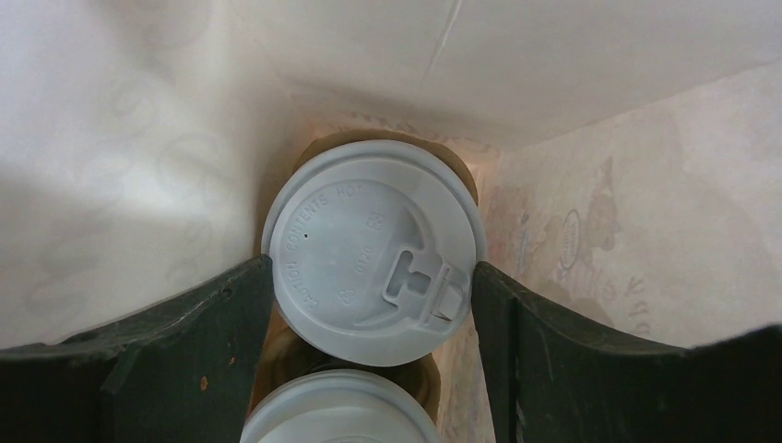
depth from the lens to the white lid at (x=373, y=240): 145 mm
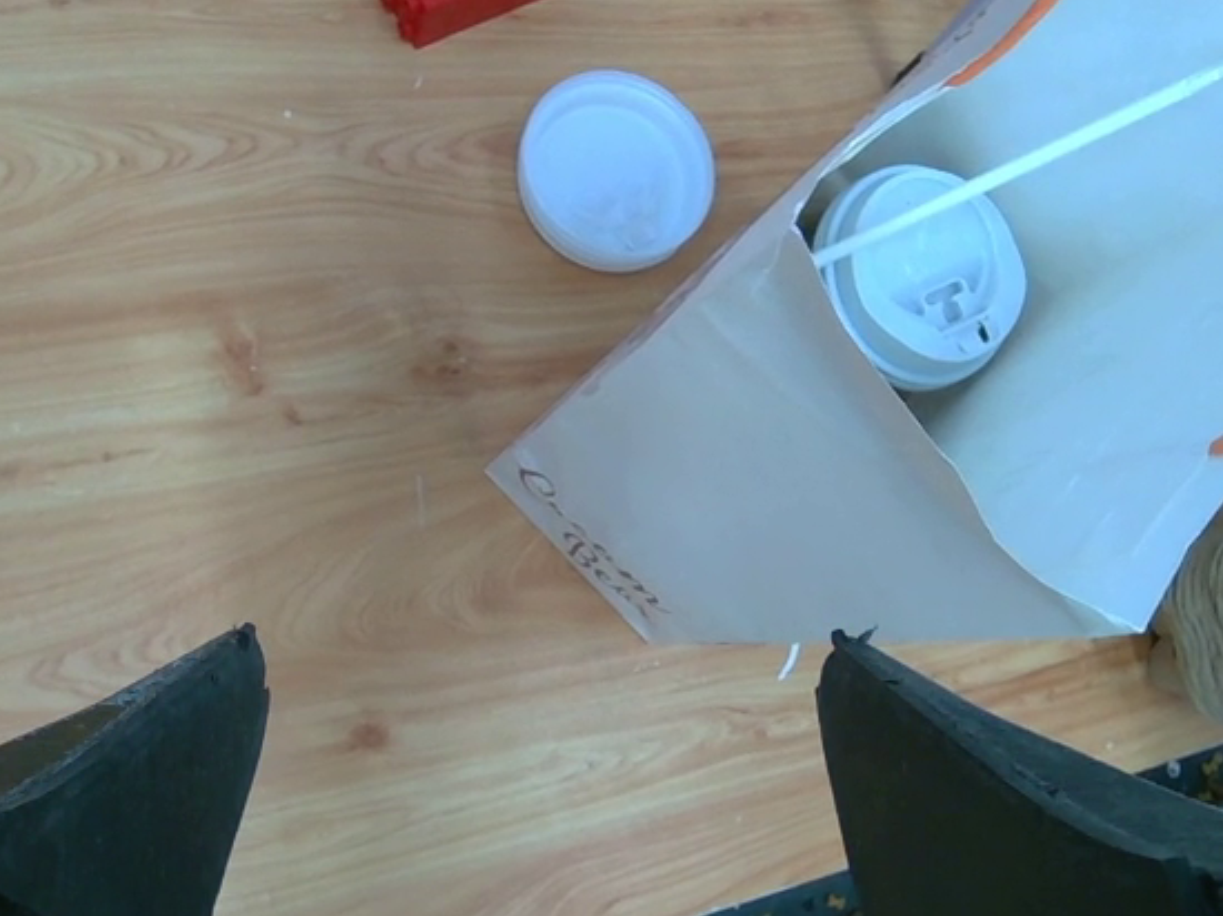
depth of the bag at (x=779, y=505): 262 mm
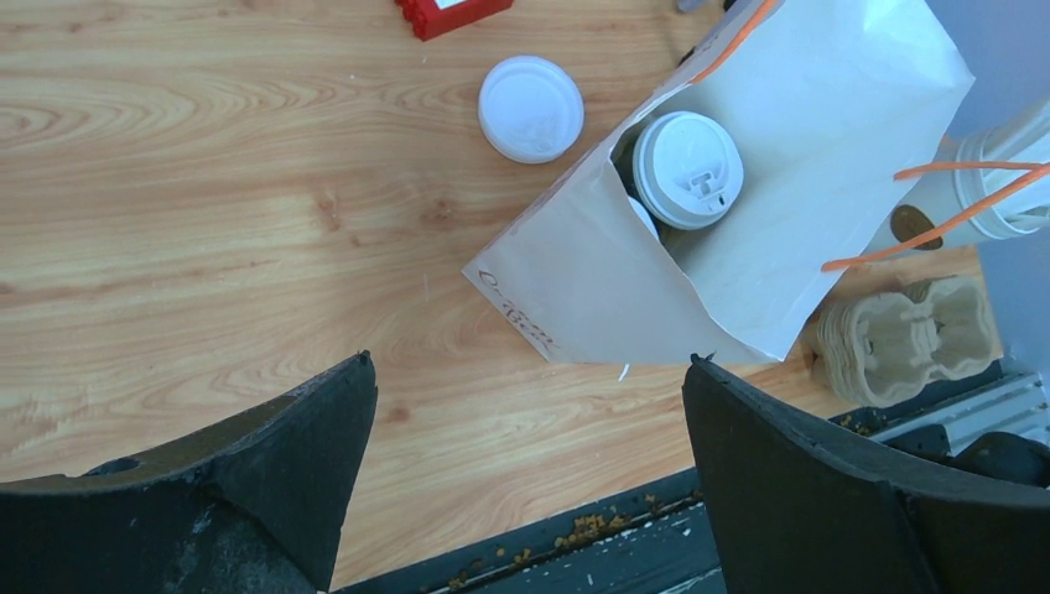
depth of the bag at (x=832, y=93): 334 mm
